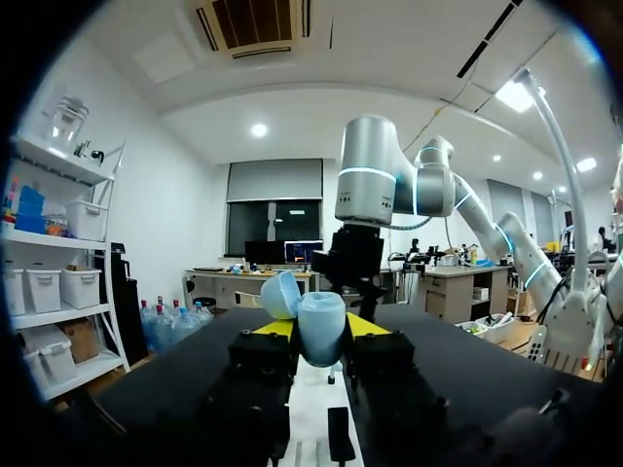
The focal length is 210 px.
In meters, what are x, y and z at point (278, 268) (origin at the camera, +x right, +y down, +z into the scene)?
(-0.575, 0.418, 2.744)

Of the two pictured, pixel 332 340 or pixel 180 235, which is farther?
pixel 180 235

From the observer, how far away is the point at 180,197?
7.162 ft

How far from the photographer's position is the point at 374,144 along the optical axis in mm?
287

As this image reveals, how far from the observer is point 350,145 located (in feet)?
1.002

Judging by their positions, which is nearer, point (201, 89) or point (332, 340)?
point (332, 340)

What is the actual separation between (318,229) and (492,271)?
245.6cm

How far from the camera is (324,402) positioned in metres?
0.201

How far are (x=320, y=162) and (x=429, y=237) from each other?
2147 mm

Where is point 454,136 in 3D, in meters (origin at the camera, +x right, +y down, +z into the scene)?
(1.755, -1.330, 2.040)

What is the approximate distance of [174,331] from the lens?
1191 millimetres

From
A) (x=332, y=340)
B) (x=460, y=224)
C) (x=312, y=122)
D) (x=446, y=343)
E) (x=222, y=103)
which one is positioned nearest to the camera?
(x=332, y=340)

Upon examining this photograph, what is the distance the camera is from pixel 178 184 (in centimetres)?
212.5

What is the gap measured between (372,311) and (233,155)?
318.1 cm

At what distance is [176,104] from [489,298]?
3987 millimetres

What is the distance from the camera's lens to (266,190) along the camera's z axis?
3116mm

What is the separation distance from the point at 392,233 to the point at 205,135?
3.046m

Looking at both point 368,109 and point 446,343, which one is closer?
point 446,343

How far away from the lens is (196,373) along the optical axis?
0.777 feet

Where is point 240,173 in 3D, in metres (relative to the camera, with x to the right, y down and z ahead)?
(-1.339, -1.069, 3.133)

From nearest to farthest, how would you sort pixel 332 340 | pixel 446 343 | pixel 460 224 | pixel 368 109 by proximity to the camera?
pixel 332 340 < pixel 446 343 < pixel 368 109 < pixel 460 224

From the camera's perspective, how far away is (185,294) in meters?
2.166

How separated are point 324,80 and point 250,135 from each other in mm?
1244
